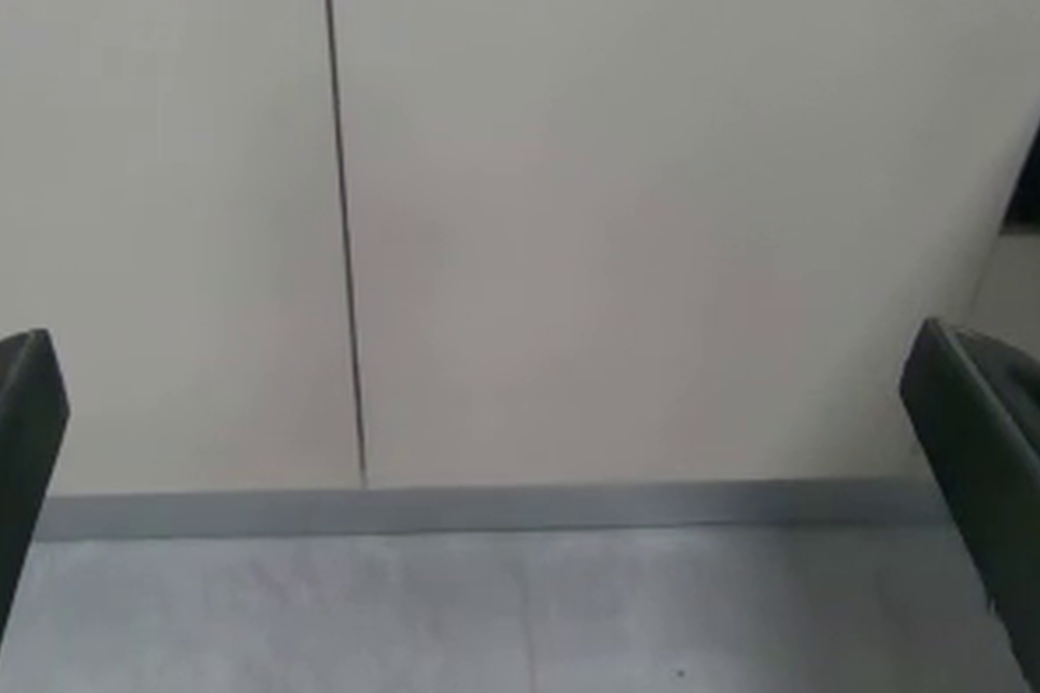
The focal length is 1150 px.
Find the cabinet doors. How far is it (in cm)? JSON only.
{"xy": [691, 85], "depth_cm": 66.3}
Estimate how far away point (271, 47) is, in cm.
64.1
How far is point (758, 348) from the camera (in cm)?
80.6
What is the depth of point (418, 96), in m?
0.664
